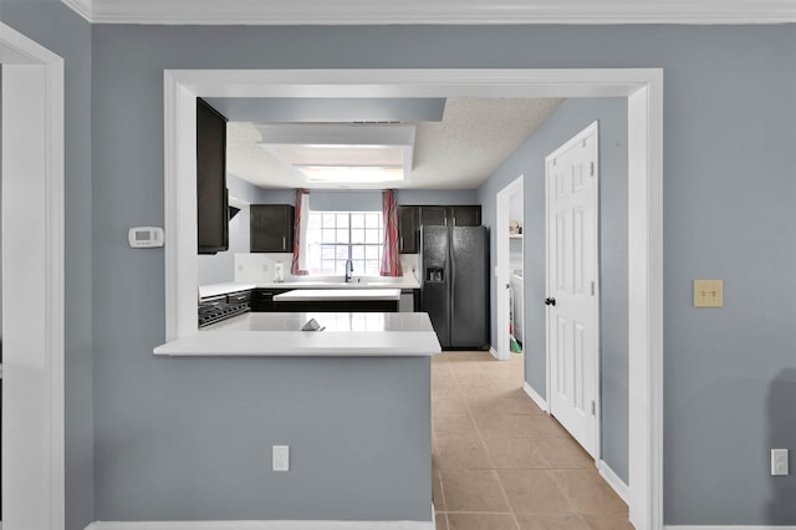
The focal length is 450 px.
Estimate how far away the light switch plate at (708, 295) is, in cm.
202.1
